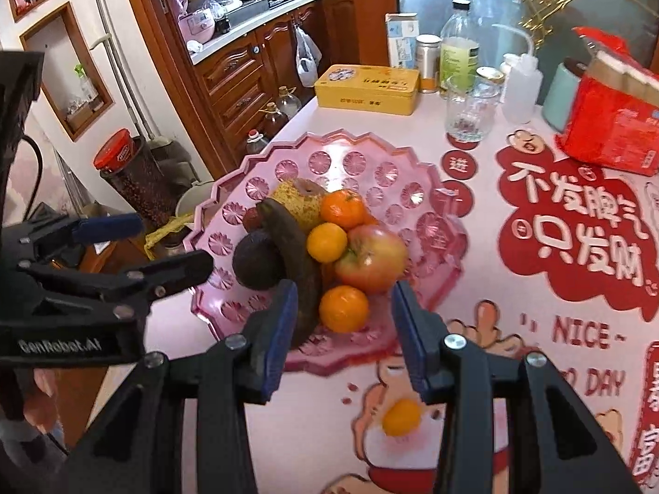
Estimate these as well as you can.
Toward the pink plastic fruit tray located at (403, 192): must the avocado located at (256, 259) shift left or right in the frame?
right
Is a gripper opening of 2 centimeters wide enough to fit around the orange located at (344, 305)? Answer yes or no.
no
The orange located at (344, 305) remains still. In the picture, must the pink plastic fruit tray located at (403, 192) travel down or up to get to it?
down
